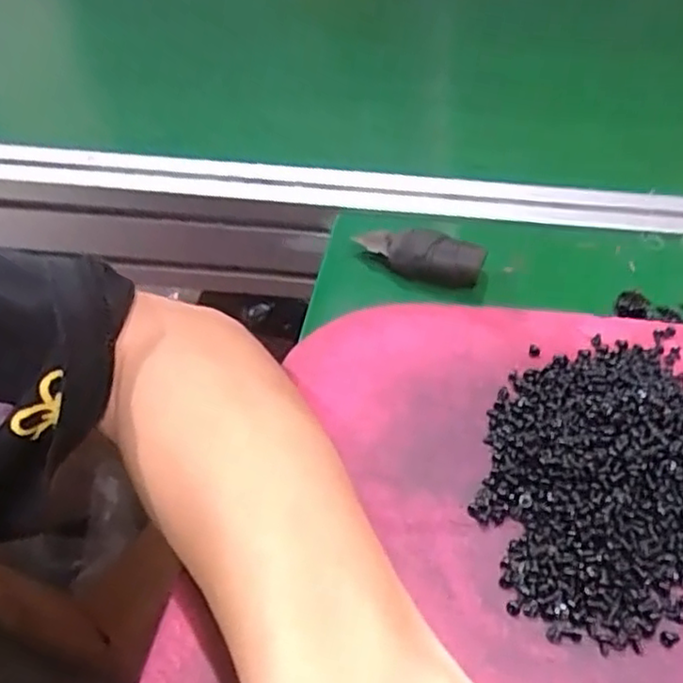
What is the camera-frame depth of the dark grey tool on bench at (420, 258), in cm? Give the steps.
Edges: (353, 240), (482, 268)
Actual size parallel to the image plane ≈ 7.2 cm
Size in the image = sqrt((482 - 353)^2 + (268 - 240)^2) = 132 px
Focal length ≈ 690 px
Depth = focal length * actual size / size in the image = 690 * 7.2 / 132 = 37.6 cm
